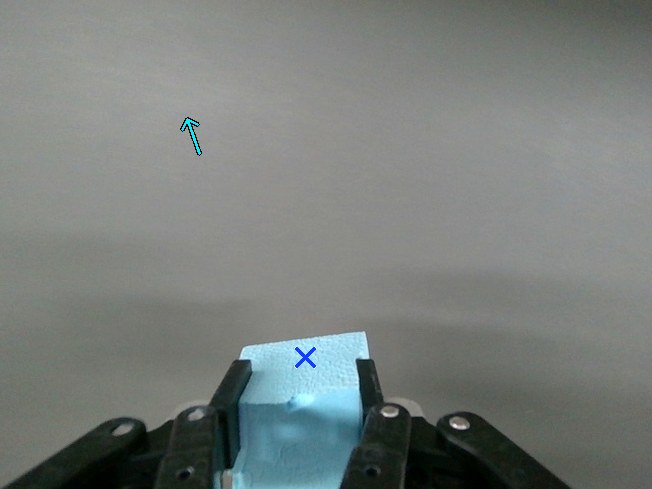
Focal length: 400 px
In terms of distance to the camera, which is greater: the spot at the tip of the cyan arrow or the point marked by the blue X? spot at the tip of the cyan arrow
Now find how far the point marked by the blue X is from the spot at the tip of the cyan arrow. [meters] 0.266
